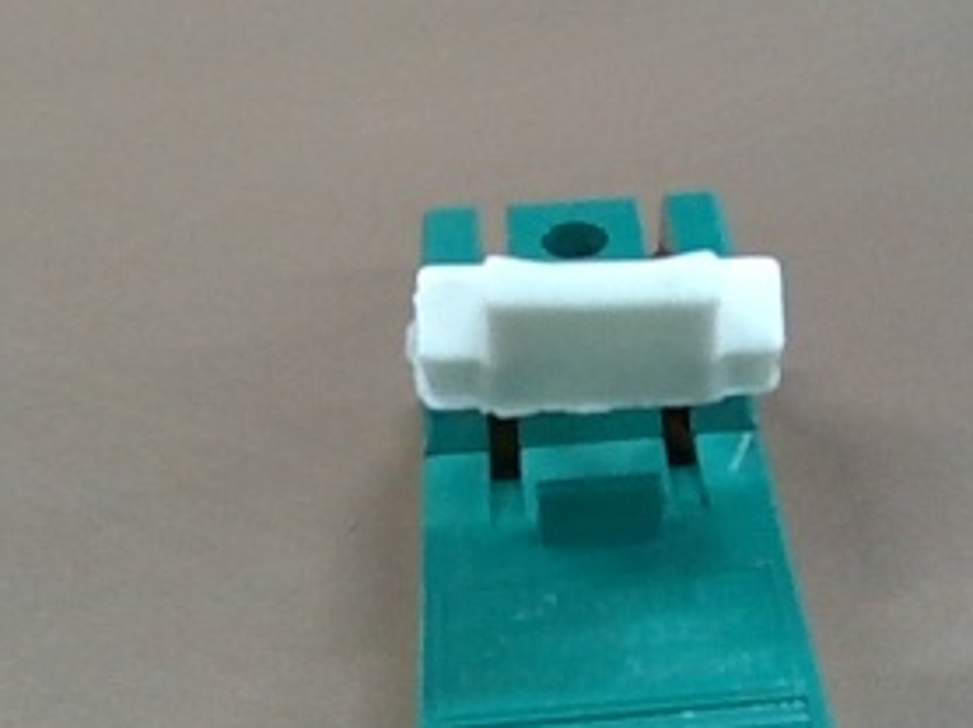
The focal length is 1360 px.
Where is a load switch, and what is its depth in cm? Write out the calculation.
Position in the image: (635, 698)
Endpoints: (423, 661), (807, 637)
Apparent span = √((807 − 423)² + (661 − 637)²) = 385 px
True span ≈ 4.2 cm
Distance = focal length × true span / apparent span = 1360 × 4.2 / 385 = 14.8 cm
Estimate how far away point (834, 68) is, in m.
0.321
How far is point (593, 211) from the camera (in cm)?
18.7
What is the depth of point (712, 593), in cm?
15.5
